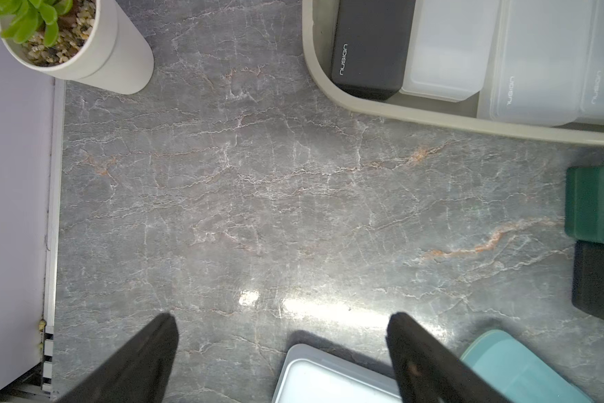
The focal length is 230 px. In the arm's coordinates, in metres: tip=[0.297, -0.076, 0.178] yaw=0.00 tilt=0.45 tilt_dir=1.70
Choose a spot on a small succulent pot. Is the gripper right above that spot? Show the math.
Small succulent pot: pixel (111, 64)
Where the gripper would land: (286, 238)
Error right in the image ≈ -0.158 m
Error up in the image ≈ 0.160 m
Image right, in the arm's axes = (cos(yaw), sin(yaw)) = (cos(0.00), sin(0.00)) = (1.000, 0.000)
Image up, in the arm's axes = (-sin(yaw), cos(yaw)) = (0.000, 1.000)
Move = error right · image right + error up · image up = -0.158 · (1.000, 0.000) + 0.160 · (0.000, 1.000) = (-0.158, 0.160) m
Goal = tip + move = (0.297, -0.076) + (-0.158, 0.160) = (0.139, 0.084) m
Distance to move = √((-0.158)² + 0.160²) = 0.225 m
Lined up (within 0.02 m)? 0.225 ≥ 0.02, so no
